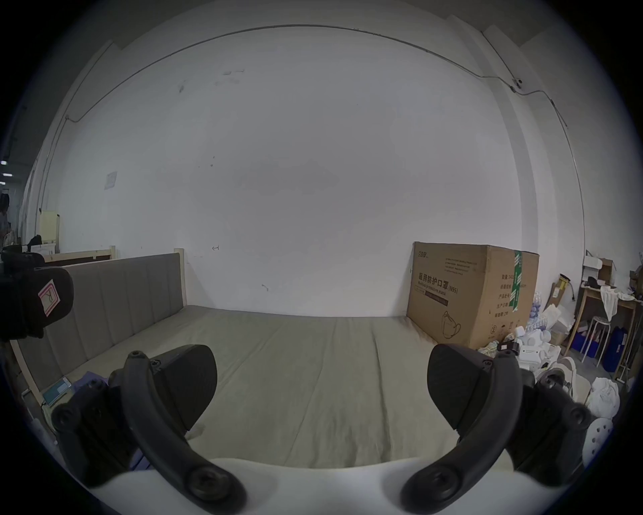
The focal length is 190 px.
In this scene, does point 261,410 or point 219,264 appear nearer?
point 261,410

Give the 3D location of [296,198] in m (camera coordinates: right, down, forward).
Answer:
(-0.143, -0.346, 1.075)

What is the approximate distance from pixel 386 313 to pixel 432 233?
0.618m

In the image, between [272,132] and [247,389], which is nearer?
[247,389]

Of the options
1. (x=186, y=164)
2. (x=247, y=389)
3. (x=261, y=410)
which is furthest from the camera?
(x=186, y=164)

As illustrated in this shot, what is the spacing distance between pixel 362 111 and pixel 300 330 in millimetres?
1436

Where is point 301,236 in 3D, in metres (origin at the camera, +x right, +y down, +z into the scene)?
(-0.112, -0.123, 1.096)

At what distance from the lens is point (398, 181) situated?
3.581ft

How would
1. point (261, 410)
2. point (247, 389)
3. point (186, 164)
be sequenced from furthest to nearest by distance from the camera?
point (186, 164), point (247, 389), point (261, 410)

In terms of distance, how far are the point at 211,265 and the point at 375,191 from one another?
112.7 cm

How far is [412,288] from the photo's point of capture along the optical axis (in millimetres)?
1130

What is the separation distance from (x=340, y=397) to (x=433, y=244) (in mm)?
870

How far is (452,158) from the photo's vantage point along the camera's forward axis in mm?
1070

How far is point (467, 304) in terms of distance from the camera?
627 mm

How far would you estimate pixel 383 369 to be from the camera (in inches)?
23.43

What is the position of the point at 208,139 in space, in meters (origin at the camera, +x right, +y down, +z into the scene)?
(-0.780, -0.814, 1.000)

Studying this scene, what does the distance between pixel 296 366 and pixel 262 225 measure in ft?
2.598

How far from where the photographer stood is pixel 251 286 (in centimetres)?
110.4

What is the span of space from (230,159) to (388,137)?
1046 millimetres

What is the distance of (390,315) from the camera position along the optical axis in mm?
1166

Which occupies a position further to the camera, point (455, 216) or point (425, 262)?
point (455, 216)

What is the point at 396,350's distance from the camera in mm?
724

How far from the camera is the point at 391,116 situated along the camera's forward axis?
1.045 meters
